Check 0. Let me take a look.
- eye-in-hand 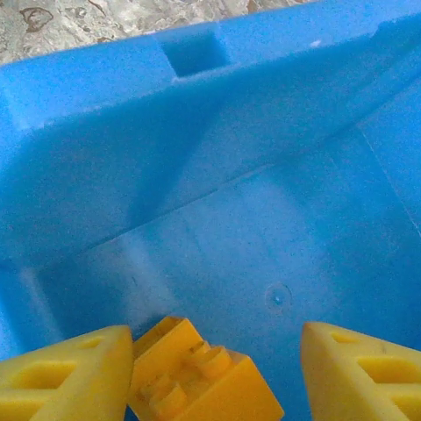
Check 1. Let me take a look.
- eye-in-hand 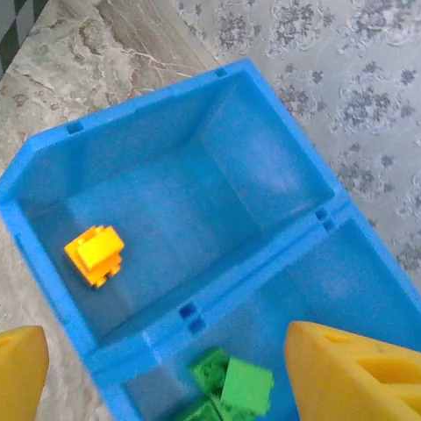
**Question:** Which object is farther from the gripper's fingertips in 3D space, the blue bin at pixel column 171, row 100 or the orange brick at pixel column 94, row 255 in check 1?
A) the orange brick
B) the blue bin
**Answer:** B)

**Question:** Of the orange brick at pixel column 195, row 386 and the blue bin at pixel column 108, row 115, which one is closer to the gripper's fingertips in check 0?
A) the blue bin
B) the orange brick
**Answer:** B)

